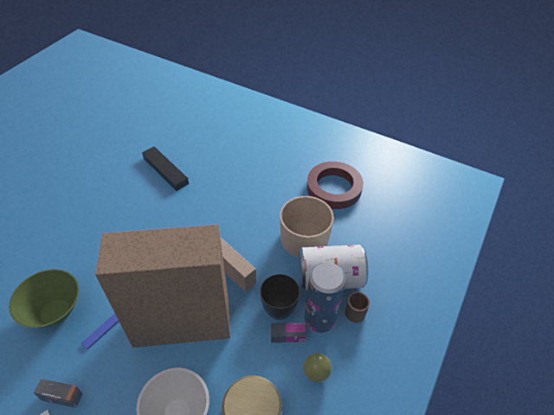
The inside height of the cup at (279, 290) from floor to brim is 51 millimetres.
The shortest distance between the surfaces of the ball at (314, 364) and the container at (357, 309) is 86 millimetres.
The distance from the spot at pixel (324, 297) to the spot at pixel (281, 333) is 111 millimetres.
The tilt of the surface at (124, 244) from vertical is 90°.
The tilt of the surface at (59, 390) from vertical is 90°.
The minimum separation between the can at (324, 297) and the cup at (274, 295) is 13 millimetres.
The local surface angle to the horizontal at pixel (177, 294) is 90°.
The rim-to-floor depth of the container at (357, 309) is 32 millimetres.
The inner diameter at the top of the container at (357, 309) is 30 millimetres.
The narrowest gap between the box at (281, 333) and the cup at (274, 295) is 11 millimetres.
